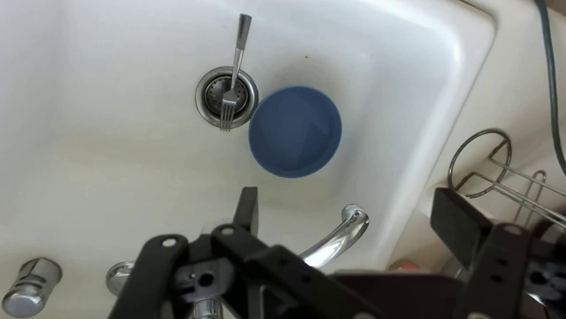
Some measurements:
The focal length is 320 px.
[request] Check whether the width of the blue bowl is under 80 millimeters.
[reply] no
